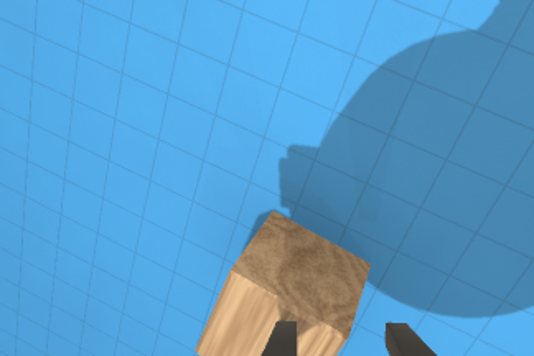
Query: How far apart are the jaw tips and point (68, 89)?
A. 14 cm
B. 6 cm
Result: A.
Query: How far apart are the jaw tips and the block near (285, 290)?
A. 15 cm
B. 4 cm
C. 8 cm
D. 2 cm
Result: D.
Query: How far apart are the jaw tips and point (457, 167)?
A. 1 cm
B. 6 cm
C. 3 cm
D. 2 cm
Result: B.
